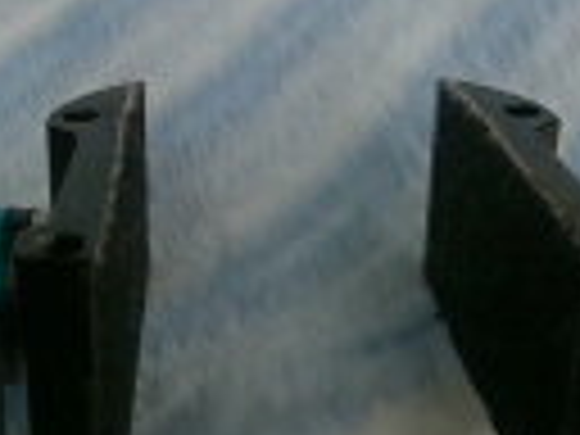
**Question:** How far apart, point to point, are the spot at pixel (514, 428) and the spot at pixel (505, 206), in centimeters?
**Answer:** approx. 1.8cm

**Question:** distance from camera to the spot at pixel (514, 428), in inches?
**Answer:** approx. 3.4in

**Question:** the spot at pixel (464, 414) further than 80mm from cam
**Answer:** yep

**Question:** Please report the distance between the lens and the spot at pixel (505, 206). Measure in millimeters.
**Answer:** approx. 87mm

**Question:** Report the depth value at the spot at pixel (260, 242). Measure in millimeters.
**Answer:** approx. 126mm

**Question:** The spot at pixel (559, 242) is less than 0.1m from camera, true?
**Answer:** yep

